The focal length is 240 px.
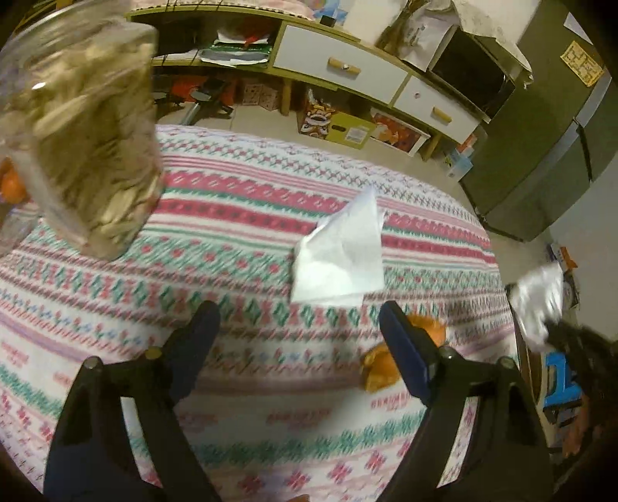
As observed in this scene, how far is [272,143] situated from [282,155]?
2.1cm

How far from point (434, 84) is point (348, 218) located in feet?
3.026

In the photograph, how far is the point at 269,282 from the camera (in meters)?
0.148

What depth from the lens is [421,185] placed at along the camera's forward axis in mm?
277

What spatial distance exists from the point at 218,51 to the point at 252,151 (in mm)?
657

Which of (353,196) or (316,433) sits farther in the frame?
(353,196)

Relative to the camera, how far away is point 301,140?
2.559 ft

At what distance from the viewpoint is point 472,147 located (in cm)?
96.1

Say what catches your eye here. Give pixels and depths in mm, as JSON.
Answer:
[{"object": "folded white tissue", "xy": [340, 255], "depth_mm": 143}]

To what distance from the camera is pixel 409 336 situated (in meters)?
0.080

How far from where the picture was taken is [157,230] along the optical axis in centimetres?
13.8

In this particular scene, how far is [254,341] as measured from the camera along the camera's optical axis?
0.127m

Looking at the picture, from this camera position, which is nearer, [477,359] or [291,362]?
[291,362]

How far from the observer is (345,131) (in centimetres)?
79.3

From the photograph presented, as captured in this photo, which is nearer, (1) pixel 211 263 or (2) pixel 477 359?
(1) pixel 211 263

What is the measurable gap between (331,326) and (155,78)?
917 millimetres

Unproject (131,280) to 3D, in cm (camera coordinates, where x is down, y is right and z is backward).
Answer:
(2.3, -10.1, -11.6)

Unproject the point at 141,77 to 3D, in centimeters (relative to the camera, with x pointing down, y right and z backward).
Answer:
(-8.1, -7.7, -7.6)
